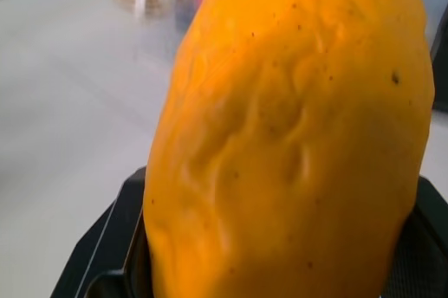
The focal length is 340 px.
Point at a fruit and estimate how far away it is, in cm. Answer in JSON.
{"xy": [289, 150], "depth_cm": 5.4}
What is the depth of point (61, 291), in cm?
5.6
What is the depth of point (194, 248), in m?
0.055
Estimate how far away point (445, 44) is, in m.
0.316
